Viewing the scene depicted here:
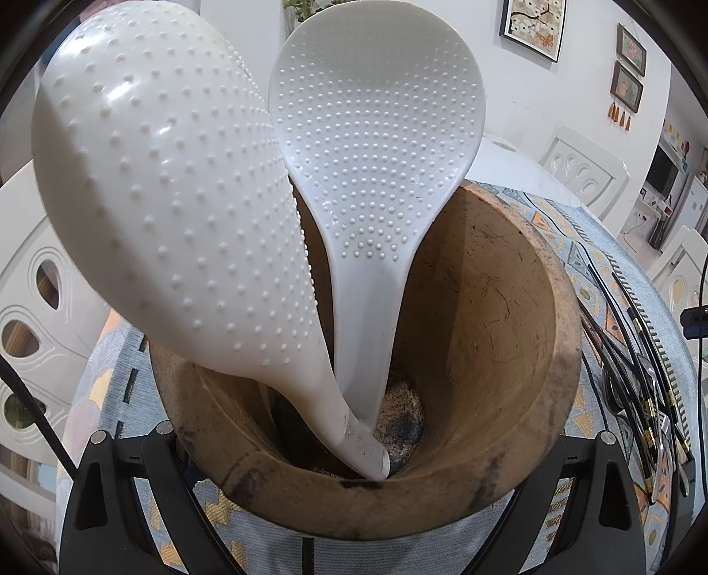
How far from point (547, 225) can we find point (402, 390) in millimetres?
341

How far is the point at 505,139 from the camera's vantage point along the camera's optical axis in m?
0.77

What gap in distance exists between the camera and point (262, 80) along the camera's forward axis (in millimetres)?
517

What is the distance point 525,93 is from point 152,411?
1208 millimetres

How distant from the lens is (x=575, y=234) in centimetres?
31.2

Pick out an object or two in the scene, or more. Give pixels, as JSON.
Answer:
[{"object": "wooden holder", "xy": [486, 309]}]

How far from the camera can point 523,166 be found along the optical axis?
537 mm

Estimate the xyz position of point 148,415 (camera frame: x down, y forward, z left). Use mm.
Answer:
(75, 121, 125)

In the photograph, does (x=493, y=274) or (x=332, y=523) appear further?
(x=493, y=274)

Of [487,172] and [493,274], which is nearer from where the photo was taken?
[493,274]

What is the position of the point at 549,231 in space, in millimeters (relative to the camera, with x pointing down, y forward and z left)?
(-87, 301, -274)

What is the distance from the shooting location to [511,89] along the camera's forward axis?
63.6 cm

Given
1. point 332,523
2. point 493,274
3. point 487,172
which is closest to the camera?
point 332,523

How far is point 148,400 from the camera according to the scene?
127 millimetres

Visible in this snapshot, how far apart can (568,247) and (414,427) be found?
321mm

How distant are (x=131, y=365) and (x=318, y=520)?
18.1 cm

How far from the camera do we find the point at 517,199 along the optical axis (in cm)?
36.4

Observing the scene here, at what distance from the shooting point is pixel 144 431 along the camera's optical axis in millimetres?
113
